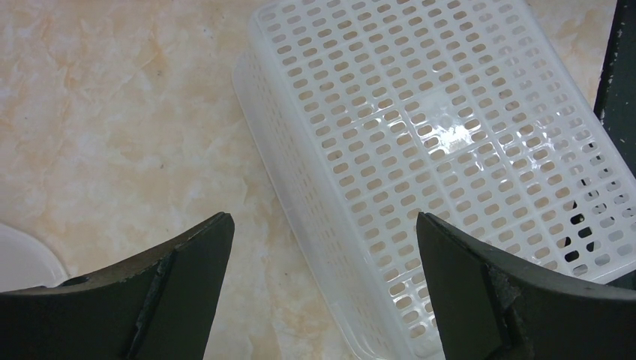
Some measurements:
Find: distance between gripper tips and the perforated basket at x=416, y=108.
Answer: The gap is 11.9 cm.
